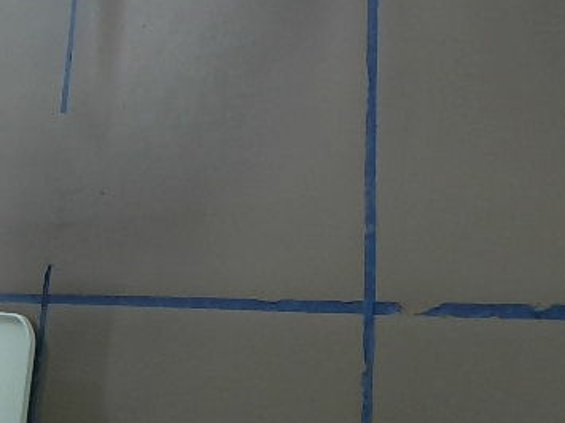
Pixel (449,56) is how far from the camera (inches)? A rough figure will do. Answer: Roughly 22in from the viewpoint.
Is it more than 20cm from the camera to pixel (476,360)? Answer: yes
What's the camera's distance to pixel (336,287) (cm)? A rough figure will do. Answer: That's 58cm.
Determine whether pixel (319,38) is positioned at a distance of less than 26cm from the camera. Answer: no
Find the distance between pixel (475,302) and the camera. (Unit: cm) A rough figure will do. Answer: Depth: 51cm.
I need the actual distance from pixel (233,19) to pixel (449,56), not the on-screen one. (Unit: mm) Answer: Looks like 233mm.
